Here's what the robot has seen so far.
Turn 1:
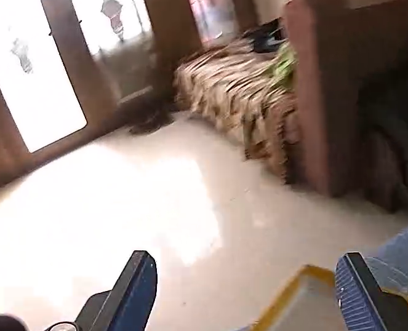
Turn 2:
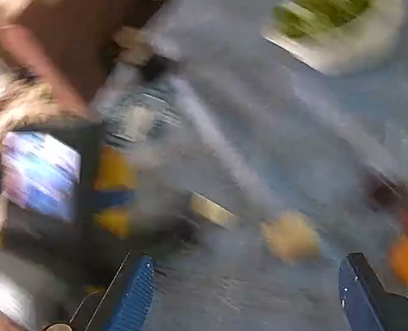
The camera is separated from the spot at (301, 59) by 0.42 metres.
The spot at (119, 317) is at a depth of 0.09 metres.
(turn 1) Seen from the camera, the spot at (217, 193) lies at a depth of 1.98 metres.
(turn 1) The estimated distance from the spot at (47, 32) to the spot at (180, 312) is 2.32 metres.
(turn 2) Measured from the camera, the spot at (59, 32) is 1.42 metres away.
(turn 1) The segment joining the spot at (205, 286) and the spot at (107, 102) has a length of 2.04 metres.
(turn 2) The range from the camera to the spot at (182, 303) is 0.34 metres.
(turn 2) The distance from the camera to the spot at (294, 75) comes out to 0.44 metres.
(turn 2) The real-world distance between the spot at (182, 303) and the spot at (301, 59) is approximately 0.30 metres.
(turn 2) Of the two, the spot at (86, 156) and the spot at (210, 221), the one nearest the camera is the spot at (86, 156).
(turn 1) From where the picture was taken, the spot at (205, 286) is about 1.47 metres away.
